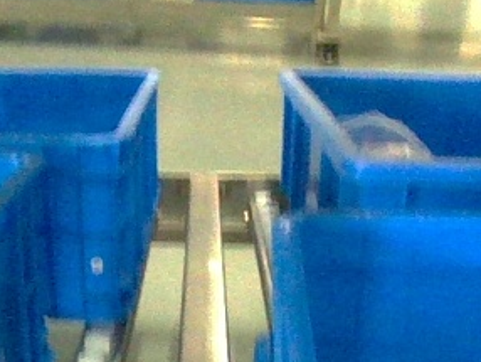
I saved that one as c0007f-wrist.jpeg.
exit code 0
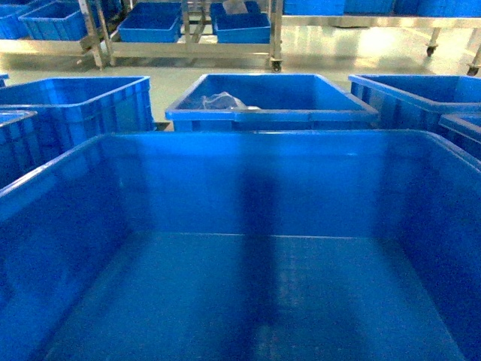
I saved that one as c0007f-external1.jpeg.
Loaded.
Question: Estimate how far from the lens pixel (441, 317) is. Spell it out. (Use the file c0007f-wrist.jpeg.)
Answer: three hundred ninety-two millimetres

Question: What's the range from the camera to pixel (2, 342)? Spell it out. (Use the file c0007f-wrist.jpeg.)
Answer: four hundred five millimetres

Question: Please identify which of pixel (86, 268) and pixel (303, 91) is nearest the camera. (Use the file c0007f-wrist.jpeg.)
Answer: pixel (86, 268)

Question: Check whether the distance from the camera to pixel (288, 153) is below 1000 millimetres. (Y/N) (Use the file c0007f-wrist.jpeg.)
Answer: Y

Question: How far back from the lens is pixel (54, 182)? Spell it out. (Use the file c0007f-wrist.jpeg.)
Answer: five hundred thirty millimetres

